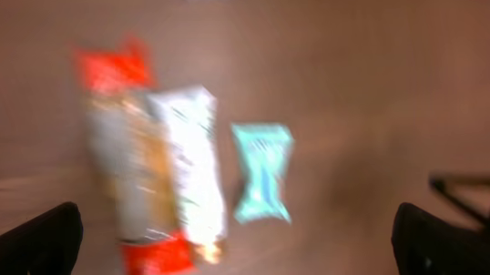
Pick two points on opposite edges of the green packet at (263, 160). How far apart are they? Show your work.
Real span ≈ 13.2 cm
Endpoints: (262, 124), (265, 216)
Span in the image = √((265 - 262)² + (216 - 124)²) = 92 px
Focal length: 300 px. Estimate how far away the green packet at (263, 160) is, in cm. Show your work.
Depth = focal length · real span / span in the image = 300 · 13.2 / 92 = 43.0 cm
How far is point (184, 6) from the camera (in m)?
0.40
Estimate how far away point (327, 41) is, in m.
0.46
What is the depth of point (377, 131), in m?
0.48
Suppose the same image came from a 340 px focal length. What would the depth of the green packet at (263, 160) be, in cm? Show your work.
Depth = focal length · real span / span in the image = 340 · 13.2 / 92 = 48.8 cm
